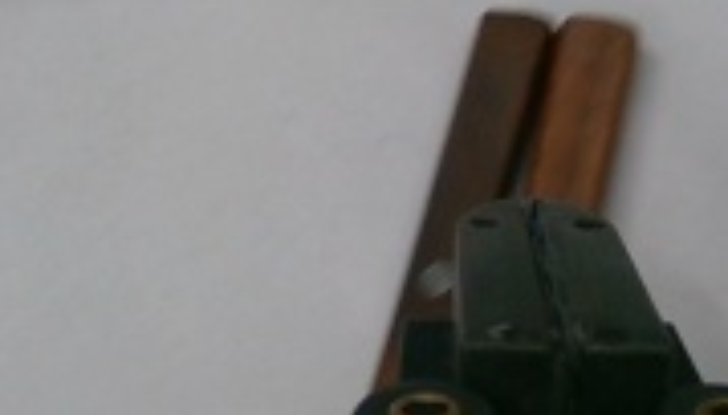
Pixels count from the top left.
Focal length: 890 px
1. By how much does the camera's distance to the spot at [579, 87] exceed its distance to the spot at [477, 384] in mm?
90 millimeters.
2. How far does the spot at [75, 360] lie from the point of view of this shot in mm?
176 millimeters.
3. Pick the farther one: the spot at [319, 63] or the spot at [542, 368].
The spot at [319, 63].
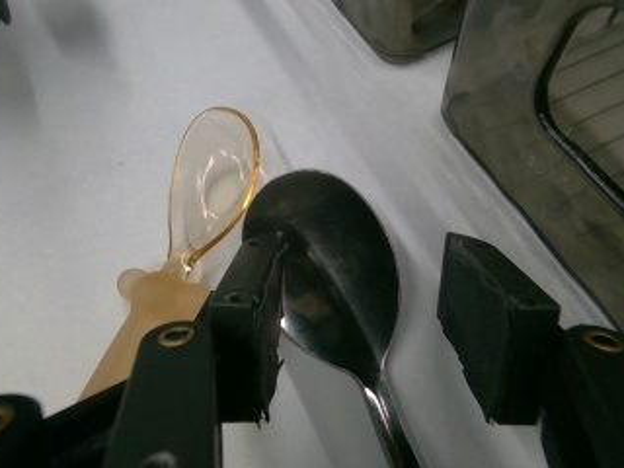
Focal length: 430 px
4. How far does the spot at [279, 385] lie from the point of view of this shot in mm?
104 millimeters.
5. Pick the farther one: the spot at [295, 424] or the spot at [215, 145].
The spot at [215, 145].
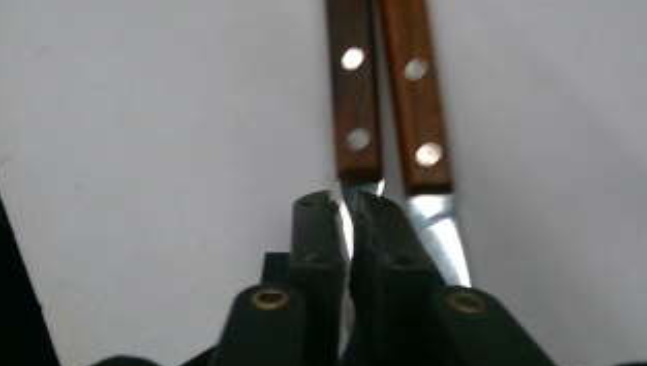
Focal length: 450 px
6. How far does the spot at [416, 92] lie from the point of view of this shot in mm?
130 millimeters.
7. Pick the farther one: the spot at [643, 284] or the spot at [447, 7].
The spot at [447, 7].
